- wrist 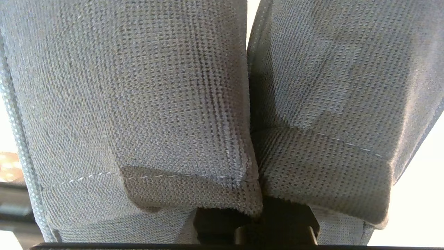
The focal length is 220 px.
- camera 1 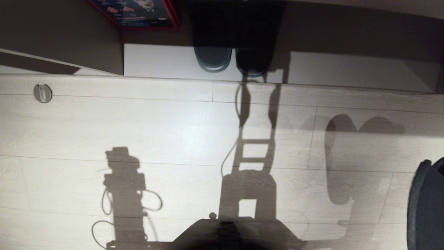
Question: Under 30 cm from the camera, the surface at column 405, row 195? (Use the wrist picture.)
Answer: No

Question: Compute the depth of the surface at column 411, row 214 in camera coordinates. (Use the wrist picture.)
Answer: 48.0 cm

